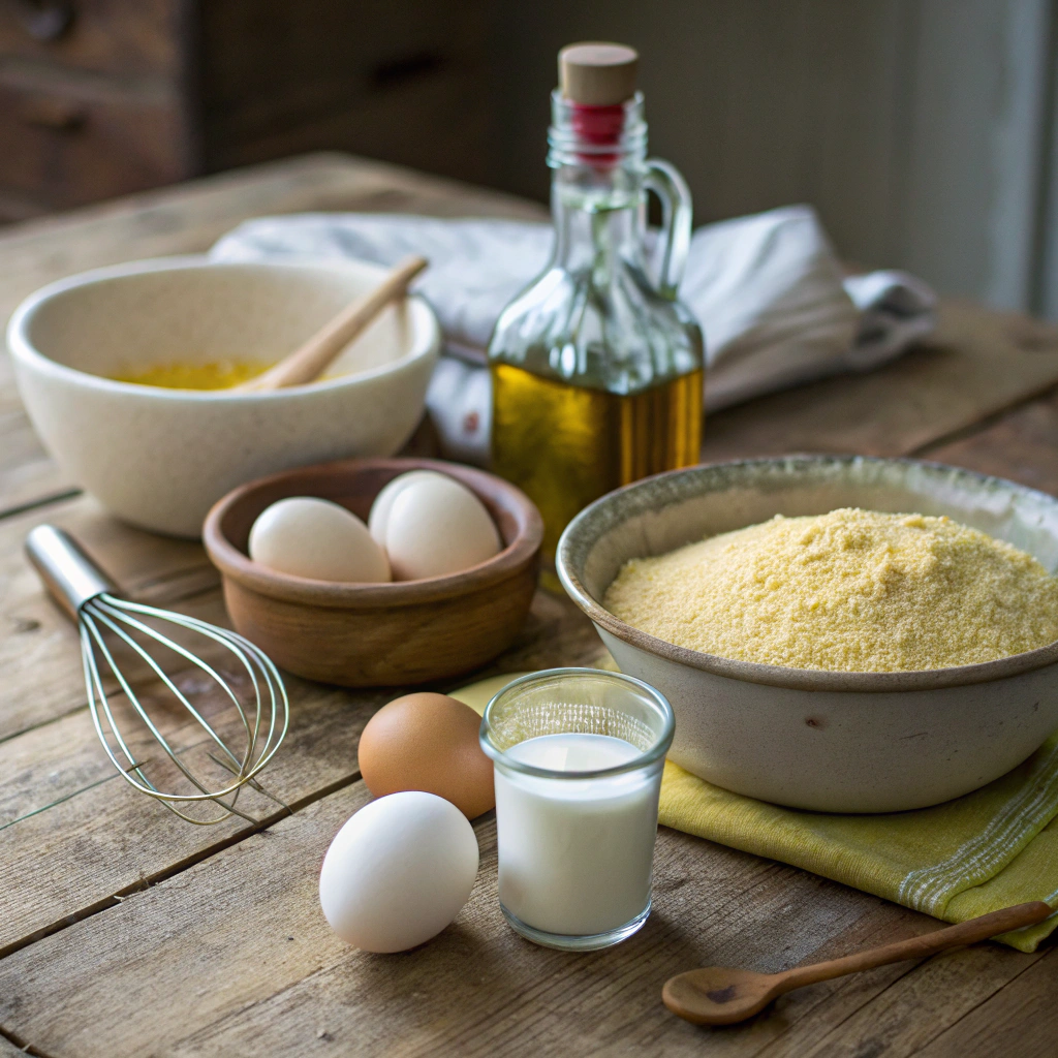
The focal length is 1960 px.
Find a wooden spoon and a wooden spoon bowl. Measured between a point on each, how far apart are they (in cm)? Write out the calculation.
Wooden spoon: pixel (759, 989), depth ≈ 65.2 cm
Wooden spoon bowl: pixel (377, 611), depth ≈ 78.4 cm
Offset in the image plane ≈ 18.3 cm
Depth offset = 78.4 - 65.2 = 13.2 cm
Distance = √(offset in the image plane² + depth offset²) = √(18.3² + 13.2²) = 22.6 cm
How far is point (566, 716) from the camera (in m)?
0.702
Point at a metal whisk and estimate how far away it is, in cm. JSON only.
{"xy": [144, 641], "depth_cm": 85.4}
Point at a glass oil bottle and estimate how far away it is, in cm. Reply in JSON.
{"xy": [599, 311], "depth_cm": 88.1}
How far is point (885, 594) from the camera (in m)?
0.725
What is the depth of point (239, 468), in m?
0.897
